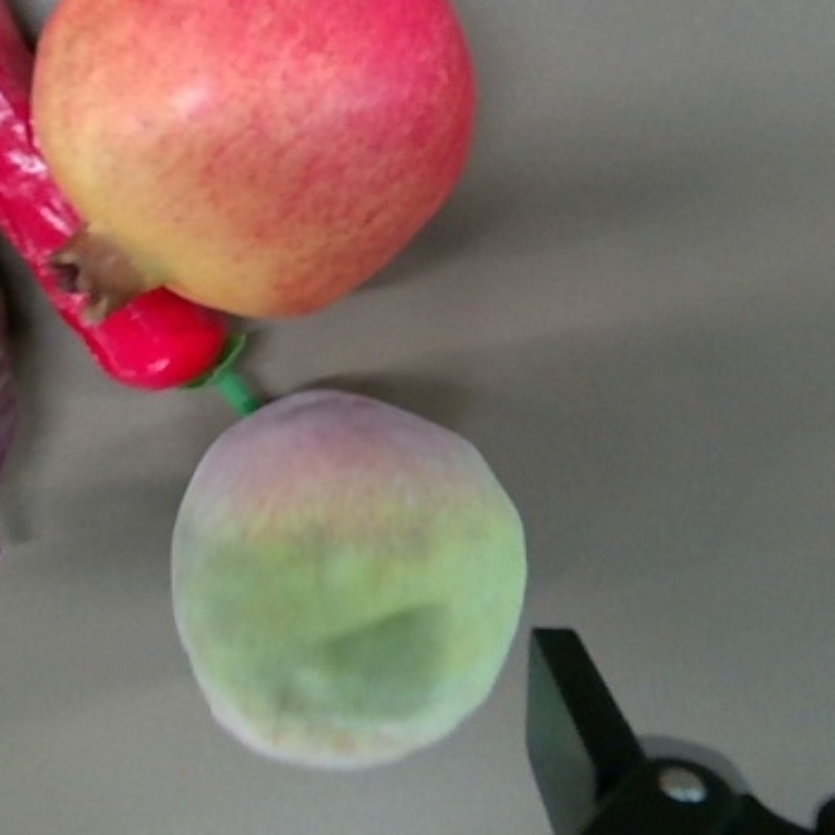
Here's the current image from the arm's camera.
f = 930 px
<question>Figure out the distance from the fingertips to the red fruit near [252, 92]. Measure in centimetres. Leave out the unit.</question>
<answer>9.6</answer>
